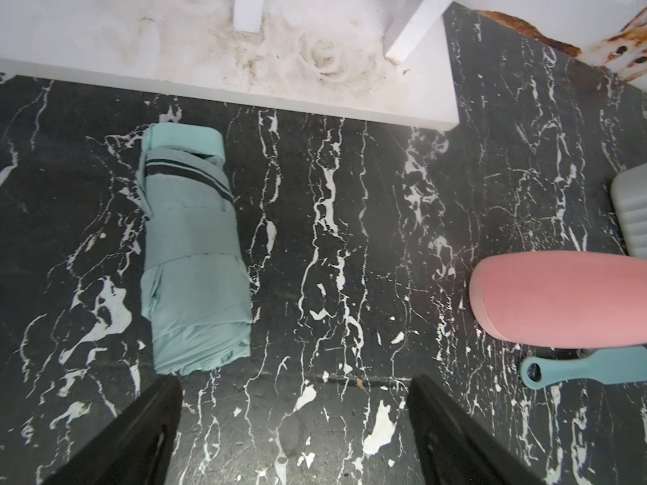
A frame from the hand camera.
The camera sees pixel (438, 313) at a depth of 28.2 cm.
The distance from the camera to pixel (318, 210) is 25.2 cm.
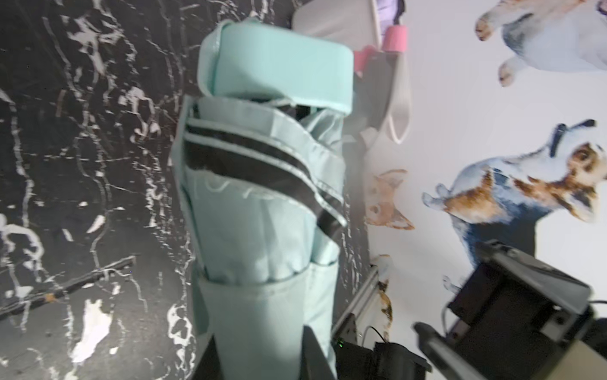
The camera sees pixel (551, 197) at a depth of 63.5 cm.
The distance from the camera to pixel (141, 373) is 23.5 cm.
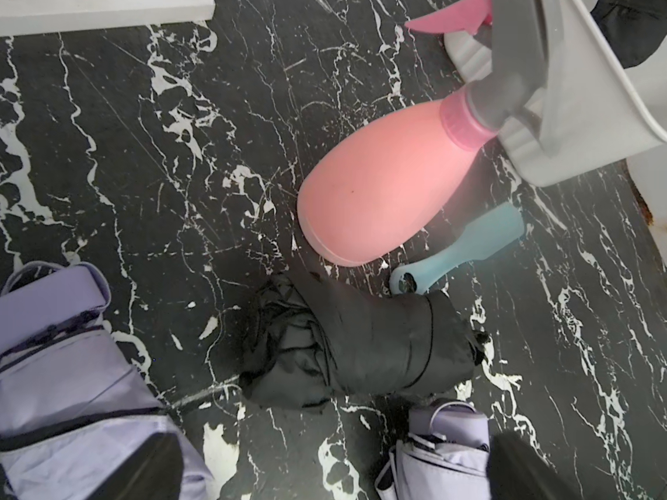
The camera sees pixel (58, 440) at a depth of 16.5 cm.
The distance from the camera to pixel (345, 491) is 26.3 cm.
